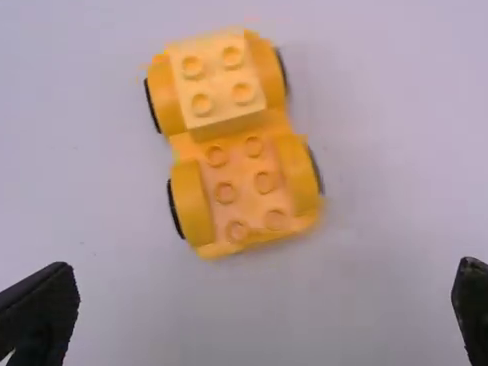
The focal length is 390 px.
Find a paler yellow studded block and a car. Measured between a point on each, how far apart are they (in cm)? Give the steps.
Paler yellow studded block: pixel (217, 79), depth ≈ 15.3 cm
Car: pixel (240, 183), depth ≈ 15.9 cm
Difference across the image ≈ 4.2 cm
Depth difference = 15.9 - 15.3 = 0.6 cm
Straight-line distance = √(difference across the image² + depth difference²) = √(4.2² + 0.6²) = 4.2 cm
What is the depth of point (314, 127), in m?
0.19
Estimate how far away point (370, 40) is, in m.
0.20
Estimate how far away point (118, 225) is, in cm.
17.5
